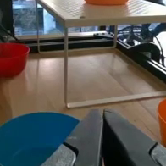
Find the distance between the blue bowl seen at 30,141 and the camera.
37.6 centimetres
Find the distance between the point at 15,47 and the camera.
67.8 centimetres
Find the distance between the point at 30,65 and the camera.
66.9 centimetres
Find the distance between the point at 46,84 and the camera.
57.3 centimetres
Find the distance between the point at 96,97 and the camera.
52.5 centimetres
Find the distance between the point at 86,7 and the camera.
52.1 centimetres
